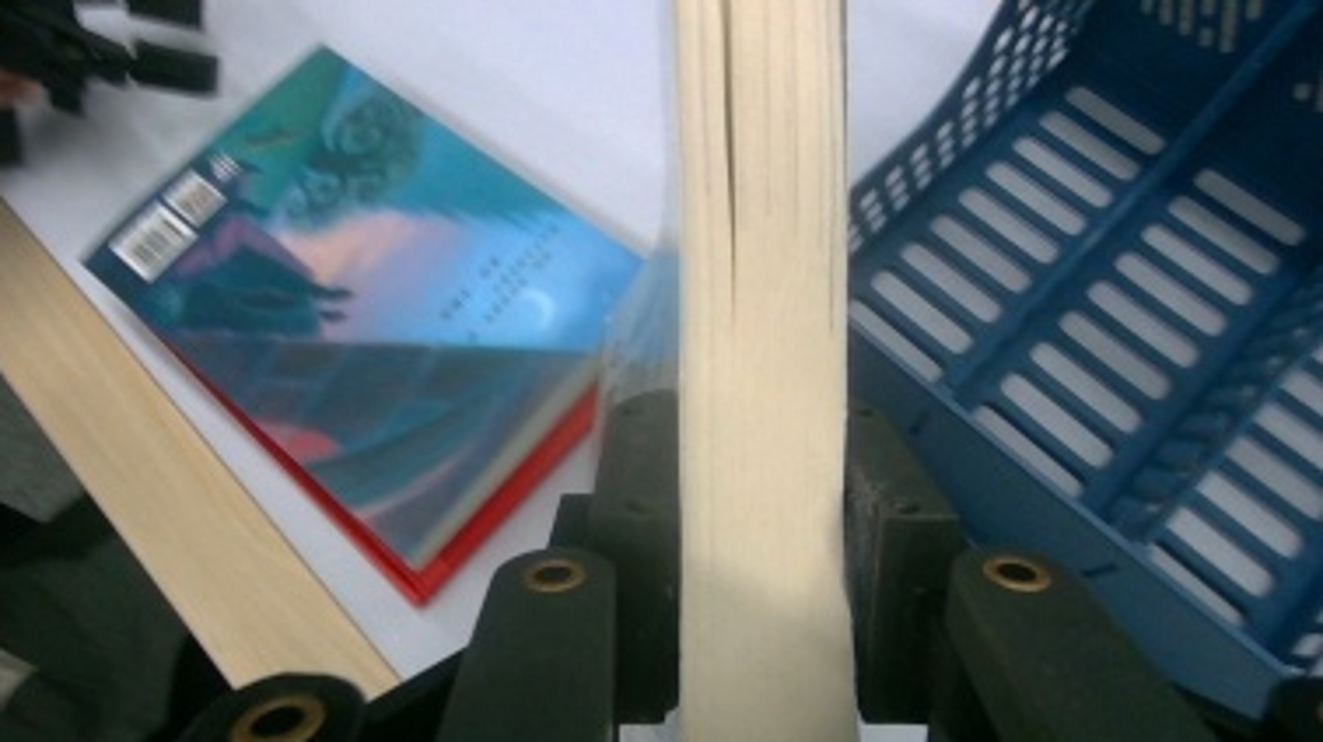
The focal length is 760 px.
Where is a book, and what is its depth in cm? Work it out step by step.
Pixel: (362, 278)
Opposite edges: (253, 432), (517, 176)
Apparent span = sqrt((517 - 253)^2 + (432 - 176)^2) = 368 px
Real span ≈ 17.0 cm
Distance = focal length * real span / apparent span = 760 * 17.0 / 368 = 35.1 cm
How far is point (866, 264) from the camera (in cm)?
39.4
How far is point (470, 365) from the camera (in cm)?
34.1
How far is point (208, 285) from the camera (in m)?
0.364
